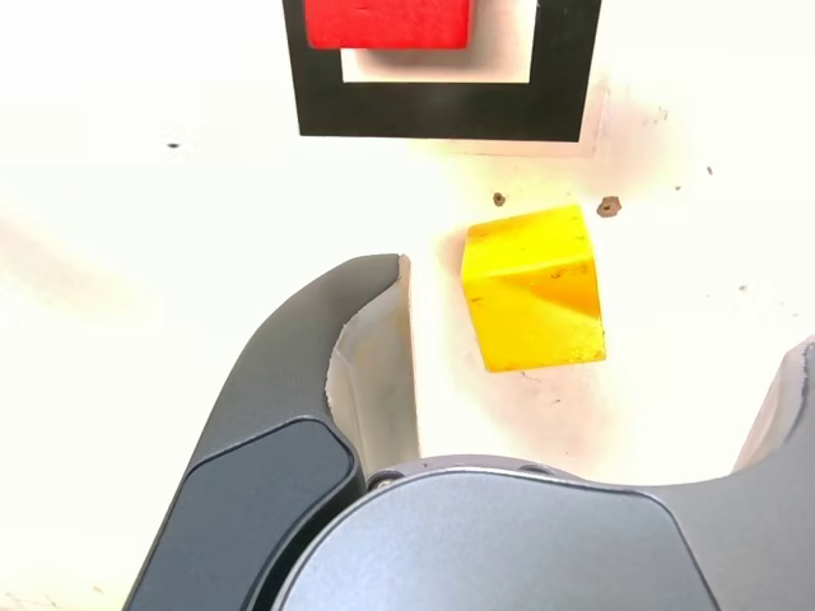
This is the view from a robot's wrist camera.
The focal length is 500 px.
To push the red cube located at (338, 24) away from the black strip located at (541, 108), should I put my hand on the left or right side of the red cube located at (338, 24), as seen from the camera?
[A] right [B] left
A
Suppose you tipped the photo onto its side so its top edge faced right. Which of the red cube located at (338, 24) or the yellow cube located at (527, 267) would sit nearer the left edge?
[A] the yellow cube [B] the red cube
A
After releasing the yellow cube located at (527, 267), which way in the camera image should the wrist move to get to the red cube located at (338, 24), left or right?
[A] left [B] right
A
